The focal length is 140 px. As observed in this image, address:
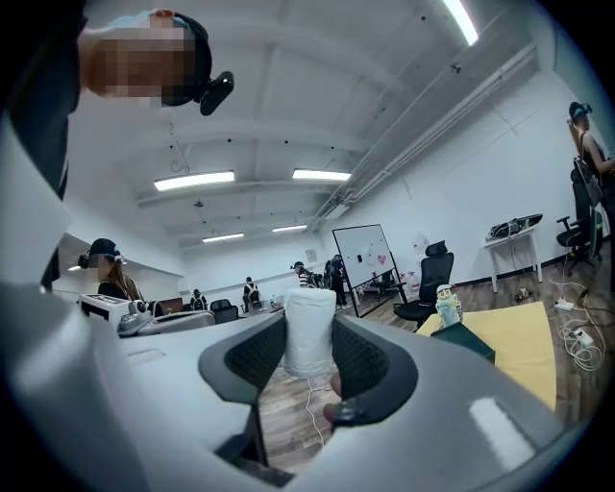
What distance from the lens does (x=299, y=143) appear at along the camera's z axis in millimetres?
2535

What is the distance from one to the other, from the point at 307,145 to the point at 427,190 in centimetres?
253.8

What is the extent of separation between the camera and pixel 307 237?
234.04 inches

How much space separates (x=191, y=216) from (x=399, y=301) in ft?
17.950

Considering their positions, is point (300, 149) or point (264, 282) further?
point (264, 282)

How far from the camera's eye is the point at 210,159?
2.193 metres

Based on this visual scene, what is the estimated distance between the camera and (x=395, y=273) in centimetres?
324.9

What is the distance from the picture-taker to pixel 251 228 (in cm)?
460.0

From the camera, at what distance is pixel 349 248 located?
2051 mm

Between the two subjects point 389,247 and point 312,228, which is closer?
point 389,247

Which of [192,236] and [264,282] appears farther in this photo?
[264,282]

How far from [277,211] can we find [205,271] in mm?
3183

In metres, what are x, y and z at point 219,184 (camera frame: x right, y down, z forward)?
(-1.915, -1.219, 2.655)

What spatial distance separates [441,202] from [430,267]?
4.930ft

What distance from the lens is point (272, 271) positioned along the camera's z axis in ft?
16.726

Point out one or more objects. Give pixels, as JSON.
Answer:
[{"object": "green box", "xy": [463, 339]}, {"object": "white roll", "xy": [309, 332]}]

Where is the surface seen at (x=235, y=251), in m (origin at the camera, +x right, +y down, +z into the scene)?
(-2.627, 0.338, 4.787)

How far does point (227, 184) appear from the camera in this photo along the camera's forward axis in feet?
8.958
